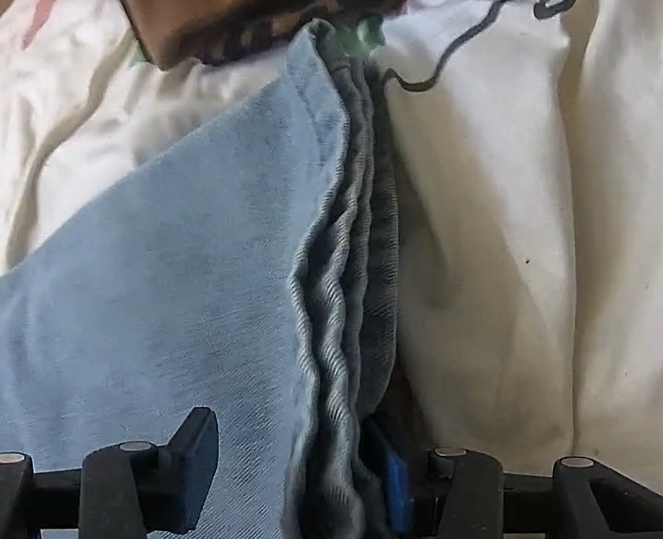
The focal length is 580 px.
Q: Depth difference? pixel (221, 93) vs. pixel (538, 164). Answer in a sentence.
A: That's about 8.9 cm.
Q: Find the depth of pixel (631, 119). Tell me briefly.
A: 16.1 cm from the camera.
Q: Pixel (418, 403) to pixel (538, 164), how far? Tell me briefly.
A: Approximately 8.0 cm.
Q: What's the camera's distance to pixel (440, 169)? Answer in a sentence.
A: The depth is 19.0 cm.
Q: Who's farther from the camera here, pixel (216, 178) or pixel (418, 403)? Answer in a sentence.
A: I'd go with pixel (216, 178).
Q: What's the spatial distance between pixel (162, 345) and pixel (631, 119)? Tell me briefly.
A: Best guess: 18.5 cm.
